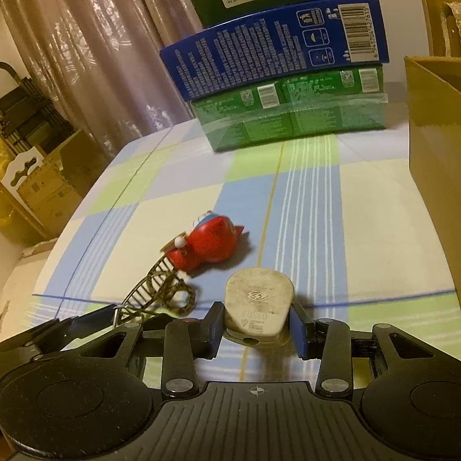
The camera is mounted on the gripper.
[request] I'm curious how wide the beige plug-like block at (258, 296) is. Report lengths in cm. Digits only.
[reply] 3.3
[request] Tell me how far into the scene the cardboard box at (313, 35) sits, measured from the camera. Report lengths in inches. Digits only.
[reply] 9.1
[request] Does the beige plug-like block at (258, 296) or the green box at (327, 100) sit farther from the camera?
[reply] green box
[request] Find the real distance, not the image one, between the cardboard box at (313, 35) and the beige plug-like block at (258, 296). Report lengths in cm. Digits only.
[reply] 29.2
